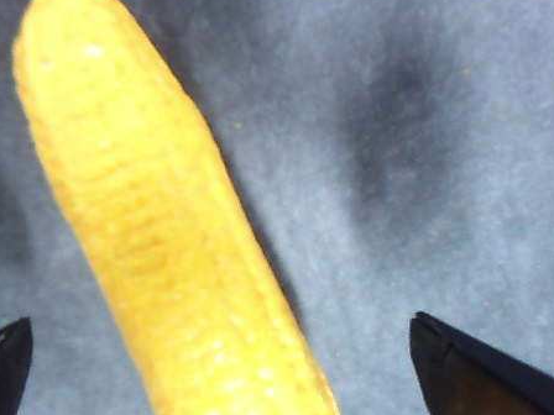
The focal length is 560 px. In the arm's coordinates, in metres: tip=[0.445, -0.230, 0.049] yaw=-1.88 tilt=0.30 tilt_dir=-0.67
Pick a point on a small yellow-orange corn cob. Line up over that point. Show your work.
Small yellow-orange corn cob: at (177, 257)
Spot straight below the gripper: (211, 304)
Gap right in the image ≈ -0.010 m
Gap up in the image ≈ 0.019 m
Image right, in the arm's axes = (cos(yaw), sin(yaw)) = (cos(-1.88), sin(-1.88)) = (-0.304, -0.953)
Image up, in the arm's axes = (-sin(yaw), cos(yaw)) = (0.953, -0.304)
Move = gap right × image right + gap up × image up = -0.010 × (-0.304, -0.953) + 0.019 × (0.953, -0.304) = (0.021, 0.004) m
Target = tip + move = (0.445, -0.230) + (0.021, 0.004) = (0.466, -0.226) m
Distance to move = √(0.021² + 0.004²) = 0.021 m
Lined up before moving (within 0.02 m)? 0.021 ≥ 0.02, so no
